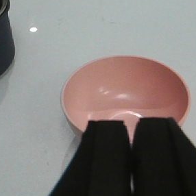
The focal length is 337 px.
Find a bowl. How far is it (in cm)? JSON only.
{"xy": [125, 91], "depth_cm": 41.0}
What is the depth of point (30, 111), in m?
0.41
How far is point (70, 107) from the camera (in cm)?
35.1
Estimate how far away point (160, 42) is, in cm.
53.6
